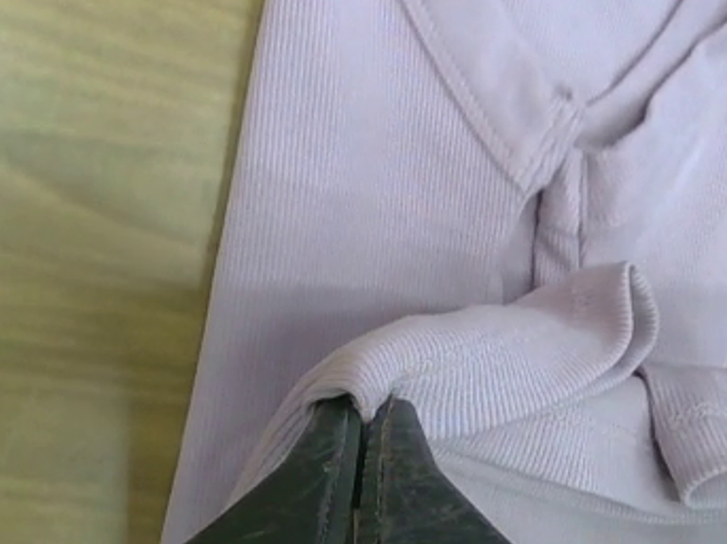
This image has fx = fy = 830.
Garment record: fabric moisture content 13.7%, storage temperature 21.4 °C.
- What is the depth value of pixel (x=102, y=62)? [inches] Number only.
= 8.1
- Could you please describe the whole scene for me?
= A pale, finely ribbed garment with a neckband and a front placket lies on a yellowish-brown wood-grain surface. Two dark gripper fingers reach in from the bottom edge and pinch a fold of the fabric. Part of the garment, including what looks like a sleeve, is folded over across the front.
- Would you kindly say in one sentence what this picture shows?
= It shows a dark two-fingered gripper pinching a pale ribbed garment that is lying on a wood-grain surface.
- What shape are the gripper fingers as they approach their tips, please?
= They taper to a narrow, wedge-like point.
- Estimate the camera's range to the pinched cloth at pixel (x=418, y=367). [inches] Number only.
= 6.1
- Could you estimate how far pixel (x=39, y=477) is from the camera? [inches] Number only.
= 8.2
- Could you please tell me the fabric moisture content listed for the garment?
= It is 13.7%.
